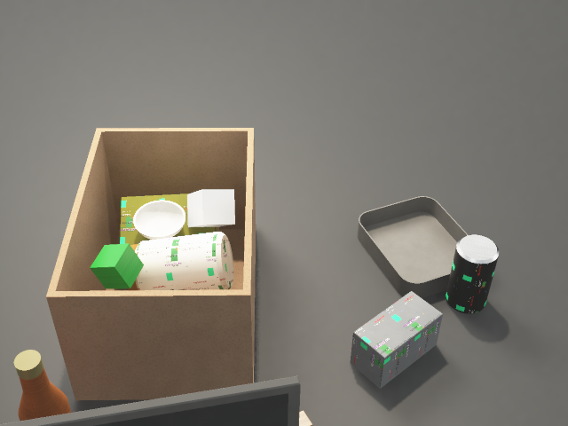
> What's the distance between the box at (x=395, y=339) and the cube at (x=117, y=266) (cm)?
roughly 41.1 centimeters
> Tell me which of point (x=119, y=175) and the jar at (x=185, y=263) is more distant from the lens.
point (x=119, y=175)
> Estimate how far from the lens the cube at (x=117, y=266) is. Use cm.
roughly 102.6 centimeters
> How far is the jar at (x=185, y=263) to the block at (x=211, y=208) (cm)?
roughly 9.6 centimeters
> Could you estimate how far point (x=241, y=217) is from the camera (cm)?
roughly 137.2 centimeters
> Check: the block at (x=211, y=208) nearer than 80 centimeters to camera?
no
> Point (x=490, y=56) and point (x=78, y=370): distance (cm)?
roughly 131.3 centimeters
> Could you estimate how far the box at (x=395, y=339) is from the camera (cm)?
roughly 110.4 centimeters
